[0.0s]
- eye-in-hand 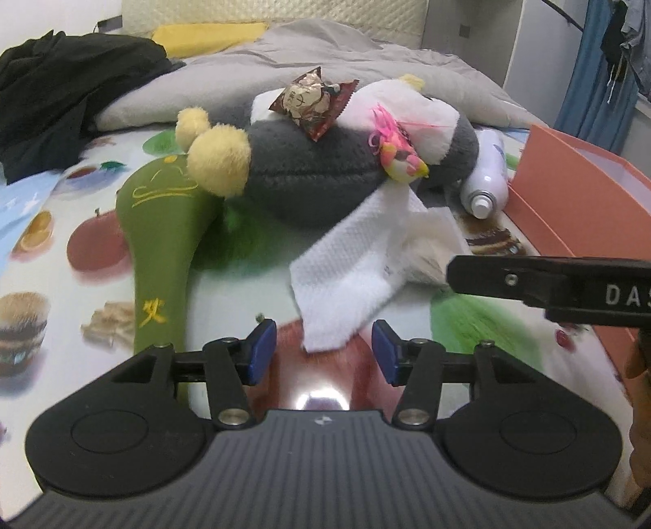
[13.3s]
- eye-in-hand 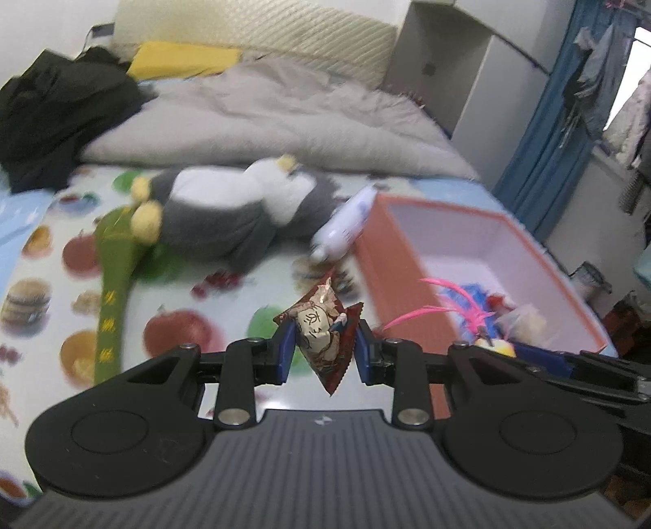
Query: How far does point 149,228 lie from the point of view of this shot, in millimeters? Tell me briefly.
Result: 328 mm or so.
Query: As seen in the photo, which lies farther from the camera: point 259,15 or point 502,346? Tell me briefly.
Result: My answer is point 259,15.
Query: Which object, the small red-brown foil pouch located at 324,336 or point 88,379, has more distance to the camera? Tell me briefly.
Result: I think point 88,379.
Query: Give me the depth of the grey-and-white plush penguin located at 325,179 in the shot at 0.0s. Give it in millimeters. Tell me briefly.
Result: Around 195 mm.
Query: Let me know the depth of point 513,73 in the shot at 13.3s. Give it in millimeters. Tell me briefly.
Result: Its depth is about 1561 mm.
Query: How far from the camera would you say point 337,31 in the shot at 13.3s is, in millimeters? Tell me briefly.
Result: 1564 mm.
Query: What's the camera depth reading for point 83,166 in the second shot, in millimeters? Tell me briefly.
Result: Point 83,166 in the second shot sits about 513 mm away.
